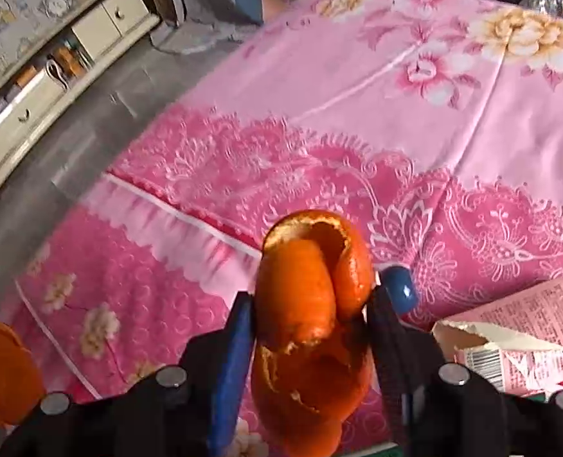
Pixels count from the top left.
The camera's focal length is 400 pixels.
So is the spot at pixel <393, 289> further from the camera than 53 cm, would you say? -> nope
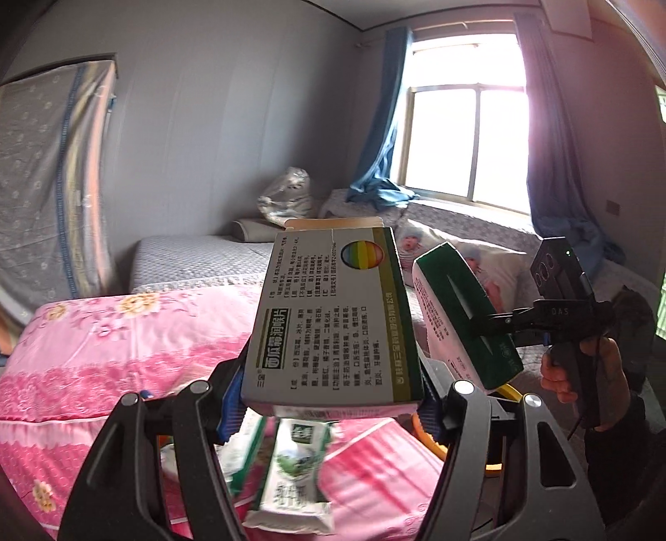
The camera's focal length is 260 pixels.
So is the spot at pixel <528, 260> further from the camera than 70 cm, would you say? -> yep
